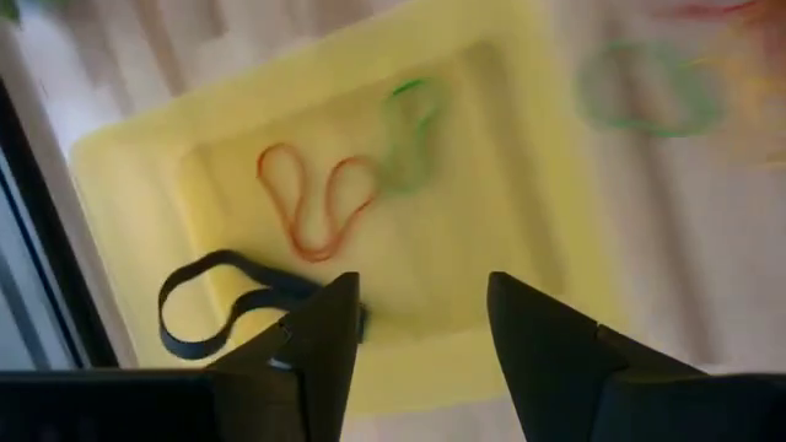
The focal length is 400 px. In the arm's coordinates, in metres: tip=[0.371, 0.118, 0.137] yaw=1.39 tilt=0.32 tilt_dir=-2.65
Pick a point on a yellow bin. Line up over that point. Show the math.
Yellow bin: pixel (500, 214)
Spot straight below the gripper: (460, 232)
Gap right in the image ~ 0.023 m
Gap up in the image ~ 0.011 m
Image right, in the arm's axes = (cos(yaw), sin(yaw)) = (cos(1.39), sin(1.39)) = (0.180, 0.984)
Image up, in the arm's axes = (-sin(yaw), cos(yaw)) = (-0.984, 0.180)
Move = gap right * image right + gap up * image up = 0.023 * (0.180, 0.984) + 0.011 * (-0.984, 0.180) = (-0.007, 0.025) m
New position = tip + move = (0.371, 0.118) + (-0.007, 0.025) = (0.364, 0.143) m
Length of the move = sqrt((-0.007)**2 + 0.025**2) = 0.026 m
Lined up to begin with (within 0.02 m)? 0.026 >= 0.02, so no
